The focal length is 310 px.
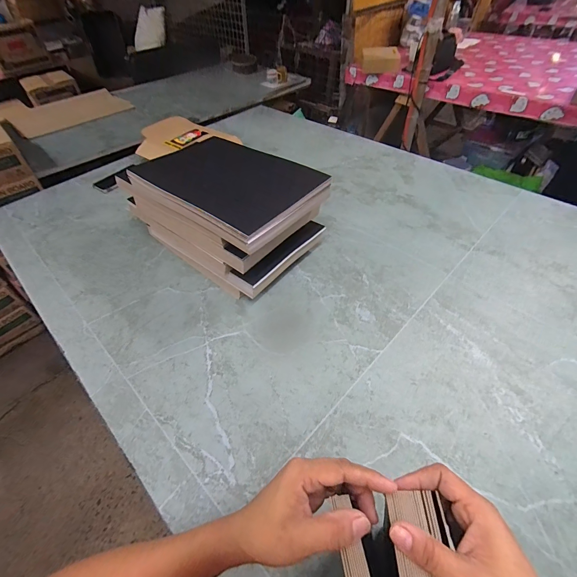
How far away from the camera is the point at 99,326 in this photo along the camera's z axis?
71.5cm

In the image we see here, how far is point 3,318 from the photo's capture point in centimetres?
168.8

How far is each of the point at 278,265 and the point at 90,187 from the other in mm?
915

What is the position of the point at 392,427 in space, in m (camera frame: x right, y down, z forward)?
(0.173, 0.231, 0.521)

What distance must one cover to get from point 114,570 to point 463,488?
0.298 meters

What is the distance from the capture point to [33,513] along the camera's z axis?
1.294 m

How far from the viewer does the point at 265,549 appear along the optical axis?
0.761 feet

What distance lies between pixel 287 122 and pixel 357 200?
0.807 m

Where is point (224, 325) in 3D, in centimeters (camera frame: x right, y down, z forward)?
(-13.9, 8.0, 68.1)

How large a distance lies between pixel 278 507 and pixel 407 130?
89.80 inches

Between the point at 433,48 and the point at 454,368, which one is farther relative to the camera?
the point at 433,48

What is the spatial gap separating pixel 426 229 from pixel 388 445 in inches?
23.92

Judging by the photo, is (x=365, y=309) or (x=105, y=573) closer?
(x=105, y=573)

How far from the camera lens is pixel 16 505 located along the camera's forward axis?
1.331 m

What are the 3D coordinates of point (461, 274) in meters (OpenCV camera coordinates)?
(0.415, -0.034, 0.751)

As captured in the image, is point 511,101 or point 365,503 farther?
point 511,101

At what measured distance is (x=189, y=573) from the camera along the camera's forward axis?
10.12 inches

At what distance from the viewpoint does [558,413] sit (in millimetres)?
524

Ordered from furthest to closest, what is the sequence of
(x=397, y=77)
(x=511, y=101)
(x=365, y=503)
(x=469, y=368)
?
(x=397, y=77) > (x=511, y=101) > (x=469, y=368) > (x=365, y=503)

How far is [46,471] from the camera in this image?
1383 mm

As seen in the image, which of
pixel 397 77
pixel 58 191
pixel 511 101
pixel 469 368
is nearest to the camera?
pixel 469 368

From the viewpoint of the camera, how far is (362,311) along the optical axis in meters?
0.686

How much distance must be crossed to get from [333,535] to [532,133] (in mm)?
2682
